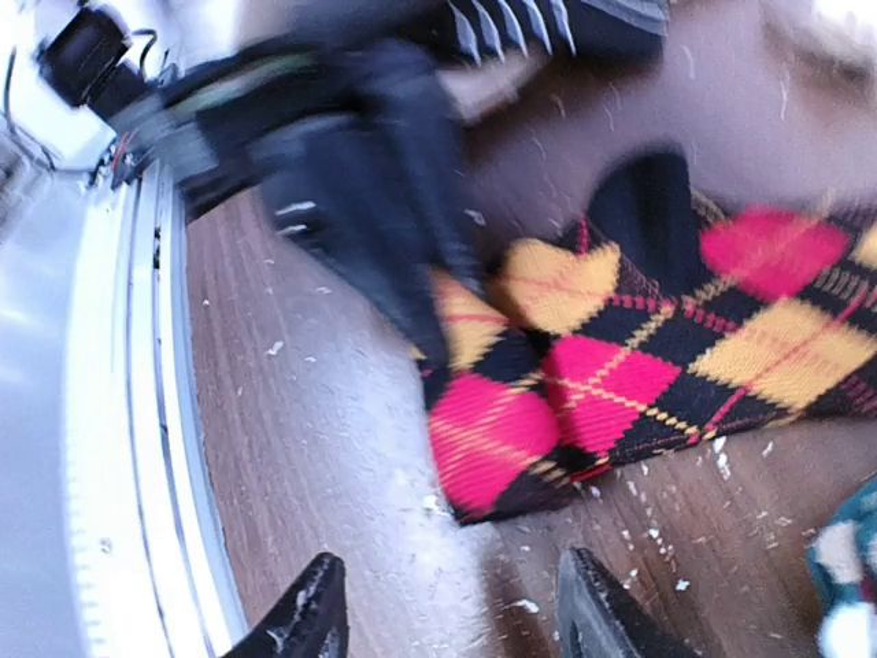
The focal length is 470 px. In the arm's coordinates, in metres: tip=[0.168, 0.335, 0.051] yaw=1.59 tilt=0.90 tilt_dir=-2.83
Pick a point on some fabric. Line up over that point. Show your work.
Fabric: at (683, 321)
Where the gripper would land: (503, 561)
Offset right in the picture ≈ 0.063 m
Offset up in the picture ≈ 0.066 m
Picture right, in the arm's axes = (cos(yaw), sin(yaw)) = (cos(1.59), sin(1.59)) = (-0.019, 1.000)
Picture up, in the arm's axes = (-sin(yaw), cos(yaw)) = (-1.000, -0.019)
Move = offset right * picture right + offset up * picture up = 0.063 * (-0.019, 1.000) + 0.066 * (-1.000, -0.019) = (-0.067, 0.062) m
New position = tip + move = (0.168, 0.335) + (-0.067, 0.062) = (0.101, 0.397) m
Length of the move = sqrt((-0.067)^2 + 0.062^2) = 0.091 m
Lined up before the move (within 0.02 m)? 0.091 >= 0.02, so no
